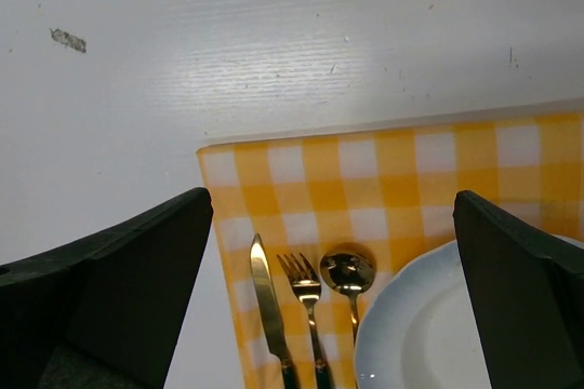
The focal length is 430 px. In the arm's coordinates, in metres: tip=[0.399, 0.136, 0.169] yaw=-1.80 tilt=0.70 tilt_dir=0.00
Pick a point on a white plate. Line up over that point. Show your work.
White plate: at (417, 352)
Where the gripper would land: (379, 134)
Gap right in the picture ≈ 0.030 m
Gap up in the picture ≈ -0.159 m
Picture right, in the arm's axes = (cos(yaw), sin(yaw)) = (cos(-1.80), sin(-1.80)) = (-0.227, -0.974)
Picture up, in the arm's axes = (-sin(yaw), cos(yaw)) = (0.974, -0.227)
Move = gap right × picture right + gap up × picture up = 0.030 × (-0.227, -0.974) + (-0.159) × (0.974, -0.227) = (-0.162, 0.007) m
New position = tip + move = (0.399, 0.136) + (-0.162, 0.007) = (0.237, 0.143) m
Length of the move = √((-0.162)² + 0.007²) = 0.162 m
Lined up before the move (within 0.02 m)? 0.162 ≥ 0.02, so no
